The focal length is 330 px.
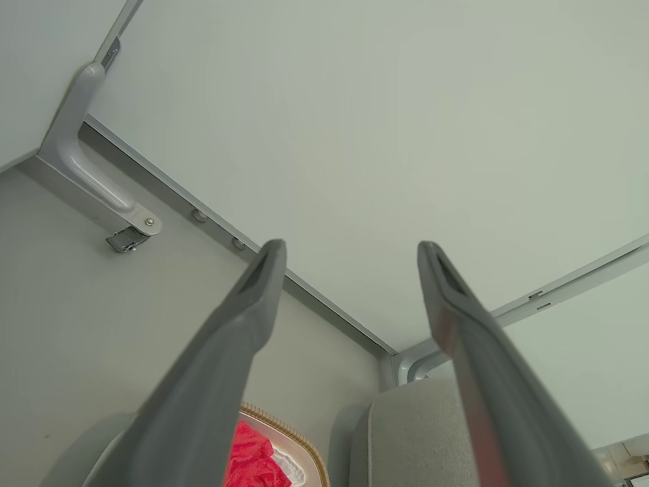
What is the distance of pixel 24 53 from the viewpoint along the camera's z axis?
0.313 meters

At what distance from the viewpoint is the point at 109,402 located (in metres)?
0.472

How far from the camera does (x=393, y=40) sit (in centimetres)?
48.3

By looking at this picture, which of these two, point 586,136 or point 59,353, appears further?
point 586,136

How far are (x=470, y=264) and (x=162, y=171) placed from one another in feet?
2.264

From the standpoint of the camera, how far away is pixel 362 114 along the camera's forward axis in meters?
0.558

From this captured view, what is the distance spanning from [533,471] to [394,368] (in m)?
0.972

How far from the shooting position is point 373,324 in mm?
892

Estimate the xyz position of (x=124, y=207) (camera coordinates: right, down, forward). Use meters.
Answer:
(-0.332, -0.060, 0.556)

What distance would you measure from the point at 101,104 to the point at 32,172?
16.0cm

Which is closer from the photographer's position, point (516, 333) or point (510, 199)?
point (510, 199)

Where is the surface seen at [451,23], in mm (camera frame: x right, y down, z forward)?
(187, -325, 457)

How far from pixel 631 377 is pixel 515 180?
0.804m

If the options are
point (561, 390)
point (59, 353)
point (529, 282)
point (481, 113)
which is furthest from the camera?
point (561, 390)

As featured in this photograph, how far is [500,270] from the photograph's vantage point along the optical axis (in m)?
0.748

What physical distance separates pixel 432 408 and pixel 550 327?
49.5 cm

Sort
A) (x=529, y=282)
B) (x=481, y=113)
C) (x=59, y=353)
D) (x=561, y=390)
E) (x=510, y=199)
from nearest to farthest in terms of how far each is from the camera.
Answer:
(x=59, y=353), (x=481, y=113), (x=510, y=199), (x=529, y=282), (x=561, y=390)

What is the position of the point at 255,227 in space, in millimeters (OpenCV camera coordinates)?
(-147, -36, 724)

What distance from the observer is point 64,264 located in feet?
1.712

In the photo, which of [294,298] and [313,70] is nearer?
[313,70]

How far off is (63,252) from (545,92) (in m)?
0.815

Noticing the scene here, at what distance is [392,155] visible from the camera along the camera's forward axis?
598mm

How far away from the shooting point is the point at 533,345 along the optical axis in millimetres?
900
